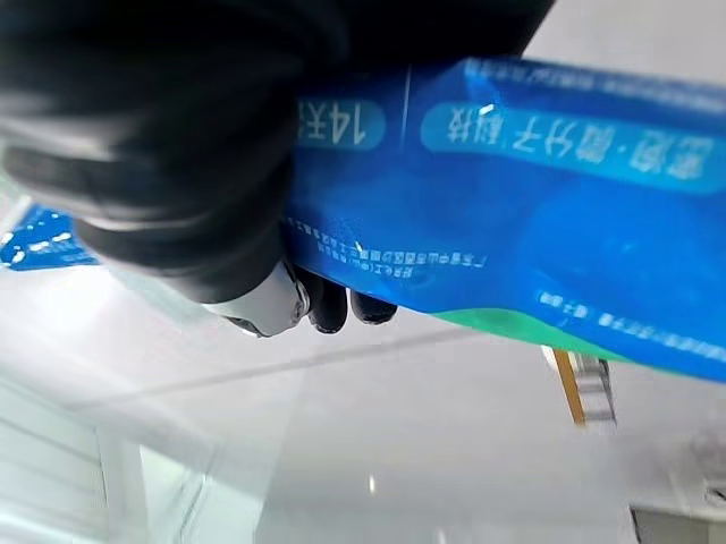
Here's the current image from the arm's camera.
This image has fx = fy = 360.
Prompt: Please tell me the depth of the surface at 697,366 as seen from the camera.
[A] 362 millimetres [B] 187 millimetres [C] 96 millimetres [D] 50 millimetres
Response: [C] 96 millimetres

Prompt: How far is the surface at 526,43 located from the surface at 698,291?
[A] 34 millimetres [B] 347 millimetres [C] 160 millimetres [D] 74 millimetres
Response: [D] 74 millimetres

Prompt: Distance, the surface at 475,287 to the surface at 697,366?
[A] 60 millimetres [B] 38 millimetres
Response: [A] 60 millimetres

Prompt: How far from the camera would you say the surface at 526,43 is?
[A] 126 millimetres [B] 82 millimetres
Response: [B] 82 millimetres

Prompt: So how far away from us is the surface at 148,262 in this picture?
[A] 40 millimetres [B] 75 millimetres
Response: [B] 75 millimetres

